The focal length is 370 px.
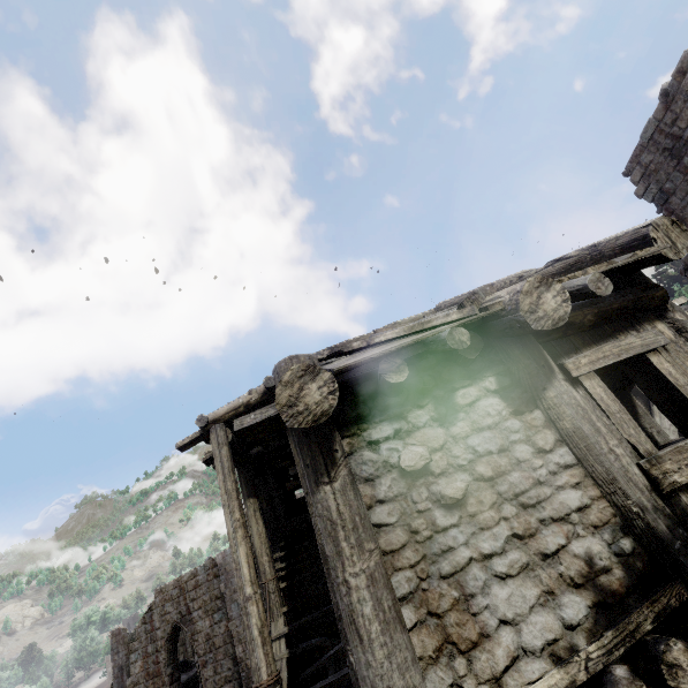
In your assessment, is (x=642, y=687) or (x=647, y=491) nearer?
(x=642, y=687)

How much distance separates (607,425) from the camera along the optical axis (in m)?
3.96

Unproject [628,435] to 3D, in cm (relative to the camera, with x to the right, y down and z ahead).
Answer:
(298, 96, 388)

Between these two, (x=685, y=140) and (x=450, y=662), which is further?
(x=685, y=140)

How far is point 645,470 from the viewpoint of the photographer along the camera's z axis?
361 centimetres

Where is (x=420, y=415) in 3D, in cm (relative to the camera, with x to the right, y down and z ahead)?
(81, 76, 393)

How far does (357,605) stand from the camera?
9.51 feet

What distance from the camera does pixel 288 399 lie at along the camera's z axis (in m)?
3.19

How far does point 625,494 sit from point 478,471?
1253mm

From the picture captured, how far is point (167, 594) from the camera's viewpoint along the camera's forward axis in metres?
19.6

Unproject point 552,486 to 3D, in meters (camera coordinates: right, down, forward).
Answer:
(1.97, 1.36, 3.50)

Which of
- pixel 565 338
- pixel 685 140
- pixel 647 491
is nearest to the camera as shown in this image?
pixel 647 491

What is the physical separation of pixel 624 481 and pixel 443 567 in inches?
72.7

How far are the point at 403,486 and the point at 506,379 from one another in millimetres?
1678

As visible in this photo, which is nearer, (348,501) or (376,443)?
(348,501)

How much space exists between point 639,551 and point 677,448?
47.2 inches

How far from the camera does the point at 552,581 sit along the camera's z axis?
3081mm

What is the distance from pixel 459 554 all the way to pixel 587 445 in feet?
5.41

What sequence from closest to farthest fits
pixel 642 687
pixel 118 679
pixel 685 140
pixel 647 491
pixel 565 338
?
pixel 642 687 < pixel 647 491 < pixel 565 338 < pixel 685 140 < pixel 118 679

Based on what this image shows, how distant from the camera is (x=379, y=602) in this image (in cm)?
291

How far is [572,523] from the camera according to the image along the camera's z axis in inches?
131

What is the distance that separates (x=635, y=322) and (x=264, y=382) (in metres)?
7.47

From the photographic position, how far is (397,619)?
2888 mm
